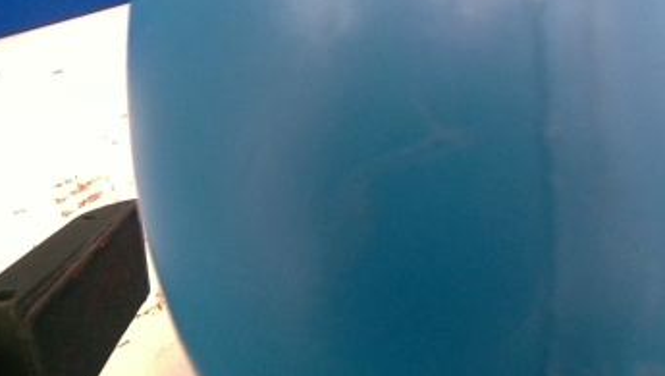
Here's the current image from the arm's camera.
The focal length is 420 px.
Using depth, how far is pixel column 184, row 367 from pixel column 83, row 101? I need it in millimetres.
roughly 201 millimeters
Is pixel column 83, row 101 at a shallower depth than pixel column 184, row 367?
no
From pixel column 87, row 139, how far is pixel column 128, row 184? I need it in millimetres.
roughly 50 millimeters
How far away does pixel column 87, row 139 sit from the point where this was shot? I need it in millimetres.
roughly 248 millimeters
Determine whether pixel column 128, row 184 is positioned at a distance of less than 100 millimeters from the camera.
no
